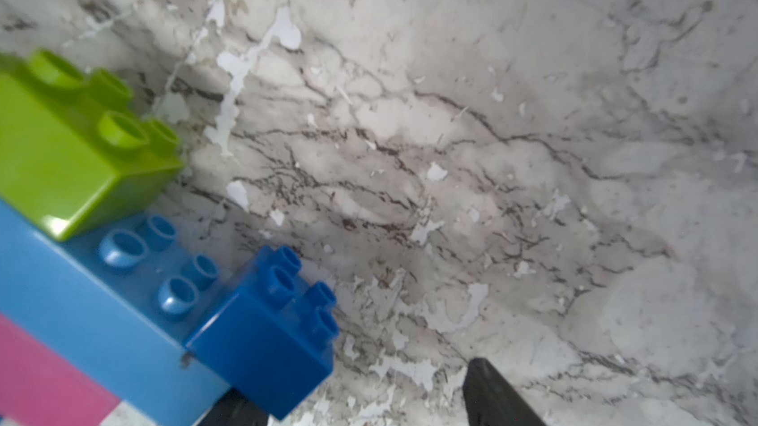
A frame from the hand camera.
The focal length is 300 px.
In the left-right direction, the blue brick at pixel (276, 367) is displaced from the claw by 1.9 cm left.
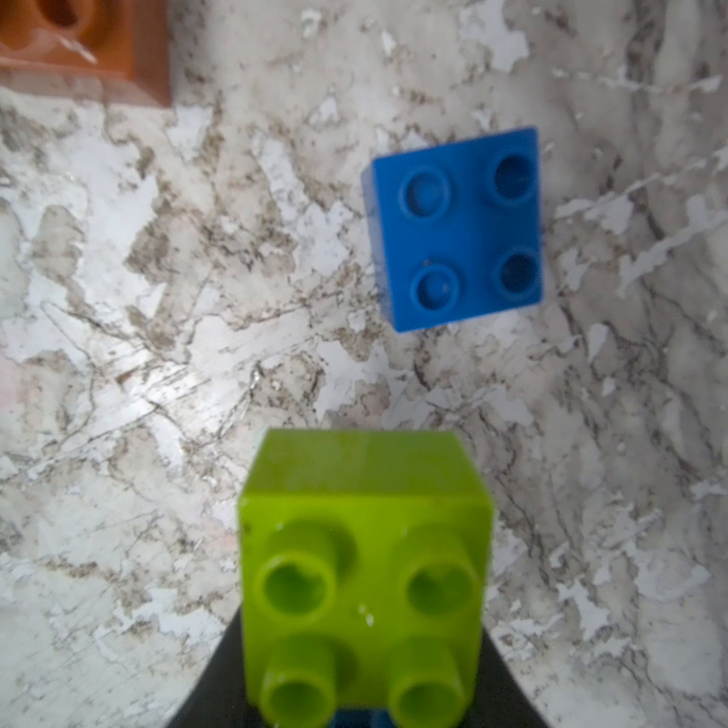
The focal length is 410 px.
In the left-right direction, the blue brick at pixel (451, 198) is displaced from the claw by 2.0 cm right.
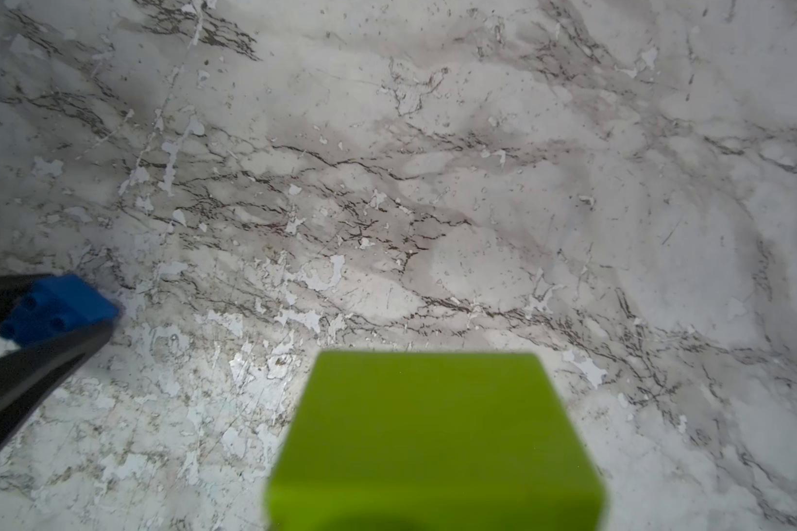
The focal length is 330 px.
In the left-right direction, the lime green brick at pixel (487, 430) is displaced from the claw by 1.2 cm right.
